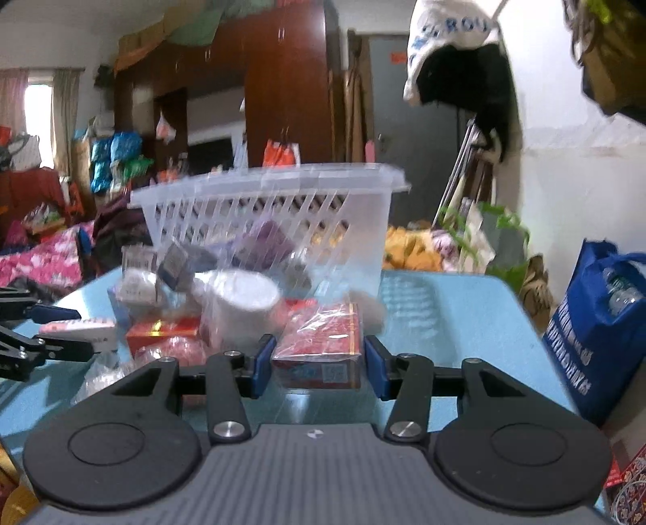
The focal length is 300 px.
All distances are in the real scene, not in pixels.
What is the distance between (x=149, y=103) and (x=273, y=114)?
5.146 feet

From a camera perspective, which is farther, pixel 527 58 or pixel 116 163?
pixel 116 163

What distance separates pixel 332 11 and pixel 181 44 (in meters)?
1.54

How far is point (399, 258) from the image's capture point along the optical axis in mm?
1029

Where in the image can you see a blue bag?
(598,323)

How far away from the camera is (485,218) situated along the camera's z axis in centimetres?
72.4

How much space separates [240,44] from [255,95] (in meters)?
0.57

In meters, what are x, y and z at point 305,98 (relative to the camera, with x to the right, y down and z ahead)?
(-0.121, -1.408, 2.197)

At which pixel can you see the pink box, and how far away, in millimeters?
(77, 329), 170 millimeters

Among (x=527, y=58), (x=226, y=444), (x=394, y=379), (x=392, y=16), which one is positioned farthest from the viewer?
(x=392, y=16)

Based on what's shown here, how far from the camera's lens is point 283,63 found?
2.11m

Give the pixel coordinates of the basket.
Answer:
(283, 210)

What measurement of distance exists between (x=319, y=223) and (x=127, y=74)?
3898 millimetres

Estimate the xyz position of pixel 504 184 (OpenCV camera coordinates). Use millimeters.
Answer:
(866, -403, 1188)

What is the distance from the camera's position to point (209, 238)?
271 mm

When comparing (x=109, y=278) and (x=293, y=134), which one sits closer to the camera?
(x=109, y=278)

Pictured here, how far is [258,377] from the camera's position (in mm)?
99

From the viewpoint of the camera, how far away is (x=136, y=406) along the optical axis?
56 mm

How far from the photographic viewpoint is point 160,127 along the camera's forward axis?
268.2cm

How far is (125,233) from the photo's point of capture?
979 mm
